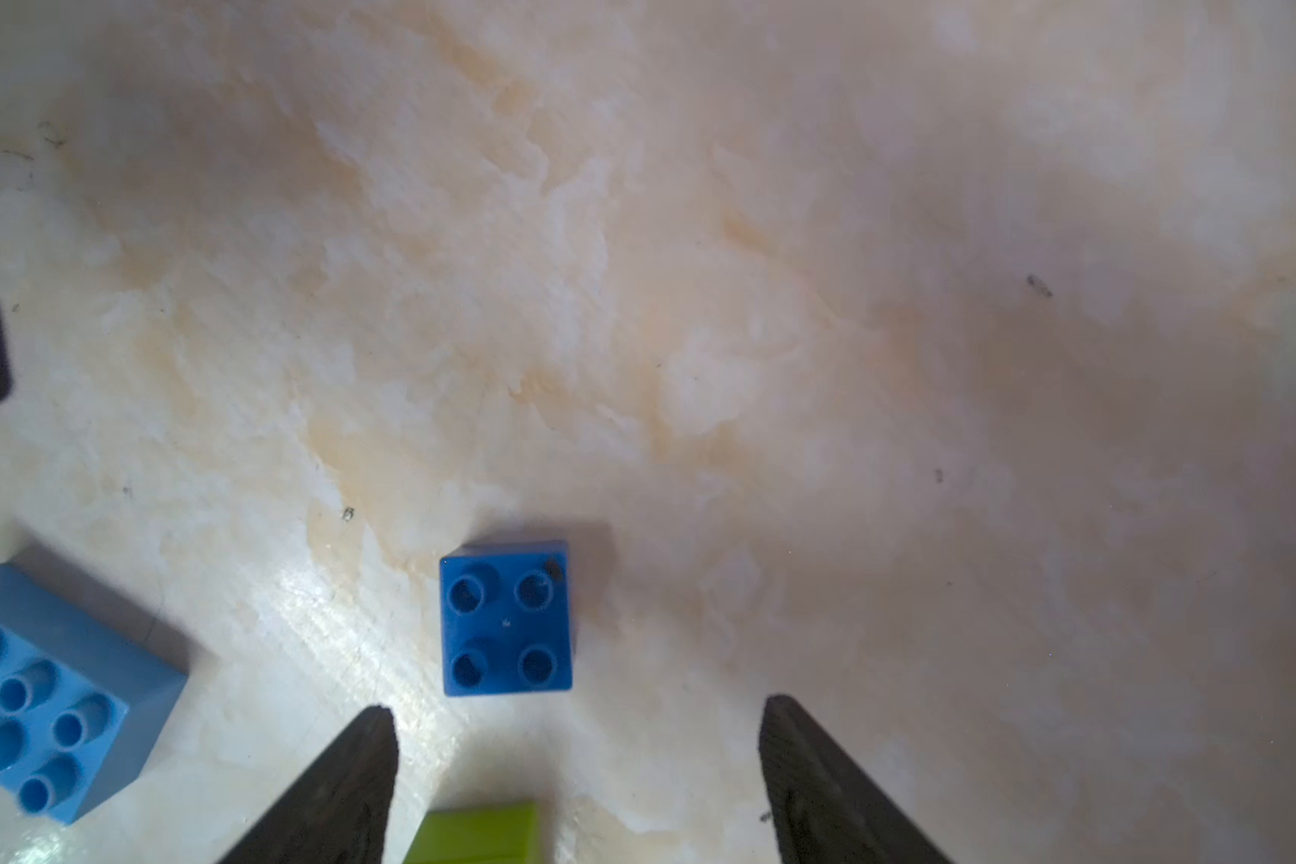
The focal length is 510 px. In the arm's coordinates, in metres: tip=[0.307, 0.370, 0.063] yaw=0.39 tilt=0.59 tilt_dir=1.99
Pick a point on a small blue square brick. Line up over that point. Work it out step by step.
Small blue square brick: pixel (506, 620)
Spot straight below the gripper: (584, 657)
Gap right in the picture ≈ -0.018 m
Gap up in the picture ≈ 0.013 m
Picture right, in the arm's axes = (cos(yaw), sin(yaw)) = (cos(0.39), sin(0.39)) = (0.925, 0.380)
Picture up, in the arm's axes = (-sin(yaw), cos(yaw)) = (-0.380, 0.925)
Move = gap right × picture right + gap up × picture up = -0.018 × (0.925, 0.380) + 0.013 × (-0.380, 0.925) = (-0.022, 0.005) m
Goal = tip + move = (0.307, 0.370) + (-0.022, 0.005) = (0.285, 0.375) m
Distance to move = √((-0.022)² + 0.005²) = 0.023 m
Lined up already (within 0.02 m)? 0.023 ≥ 0.02, so no
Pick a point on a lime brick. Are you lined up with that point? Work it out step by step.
Lime brick: pixel (473, 855)
Spot straight below the gripper: (584, 657)
Gap right in the picture ≈ -0.026 m
Gap up in the picture ≈ -0.039 m
Picture right, in the arm's axes = (cos(yaw), sin(yaw)) = (cos(0.39), sin(0.39)) = (0.925, 0.380)
Picture up, in the arm's axes = (-sin(yaw), cos(yaw)) = (-0.380, 0.925)
Move = gap right × picture right + gap up × picture up = -0.026 × (0.925, 0.380) + (-0.039) × (-0.380, 0.925) = (-0.009, -0.046) m
Goal = tip + move = (0.307, 0.370) + (-0.009, -0.046) = (0.298, 0.324) m
Distance to move = √((-0.009)² + (-0.046)²) = 0.047 m
Lined up (within 0.02 m)? 0.047 ≥ 0.02, so no
